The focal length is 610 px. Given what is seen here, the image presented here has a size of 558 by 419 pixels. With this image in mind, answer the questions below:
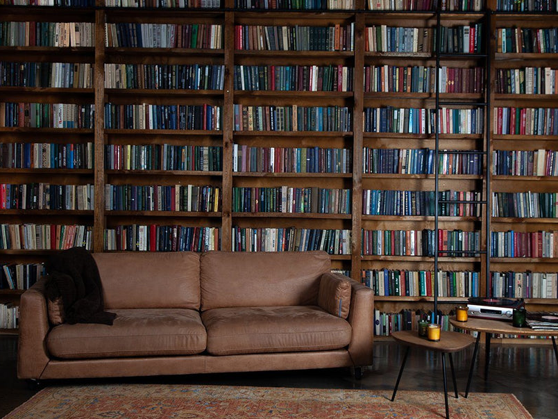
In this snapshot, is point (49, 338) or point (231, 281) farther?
point (231, 281)

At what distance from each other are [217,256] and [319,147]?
151 centimetres

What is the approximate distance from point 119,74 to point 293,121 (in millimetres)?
1555

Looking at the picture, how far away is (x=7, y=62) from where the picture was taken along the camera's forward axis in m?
5.36

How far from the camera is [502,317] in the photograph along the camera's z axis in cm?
384

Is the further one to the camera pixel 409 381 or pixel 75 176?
pixel 75 176

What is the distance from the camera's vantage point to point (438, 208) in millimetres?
5226

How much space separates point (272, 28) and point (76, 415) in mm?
3468

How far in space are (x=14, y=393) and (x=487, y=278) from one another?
3.67 m

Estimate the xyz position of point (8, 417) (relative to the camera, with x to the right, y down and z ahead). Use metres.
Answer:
(-1.40, 1.08, 3.23)

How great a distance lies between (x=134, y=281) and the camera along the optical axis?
4391 millimetres

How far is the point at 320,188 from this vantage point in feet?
17.5

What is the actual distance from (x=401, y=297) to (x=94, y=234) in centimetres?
270

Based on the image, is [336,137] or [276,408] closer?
[276,408]

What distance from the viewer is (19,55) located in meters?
5.56

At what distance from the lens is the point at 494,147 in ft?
17.8

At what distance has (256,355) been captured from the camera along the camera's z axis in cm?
386

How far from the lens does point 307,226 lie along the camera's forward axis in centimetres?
557

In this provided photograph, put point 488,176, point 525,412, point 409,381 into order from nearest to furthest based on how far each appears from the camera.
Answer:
point 525,412 < point 409,381 < point 488,176

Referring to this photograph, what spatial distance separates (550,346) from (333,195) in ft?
7.25

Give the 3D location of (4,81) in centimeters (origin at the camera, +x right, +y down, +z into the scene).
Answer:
(-235, -110, 531)

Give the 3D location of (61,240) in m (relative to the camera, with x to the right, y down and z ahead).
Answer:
(-1.87, 0.27, 5.32)

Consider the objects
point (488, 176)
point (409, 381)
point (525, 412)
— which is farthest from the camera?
point (488, 176)
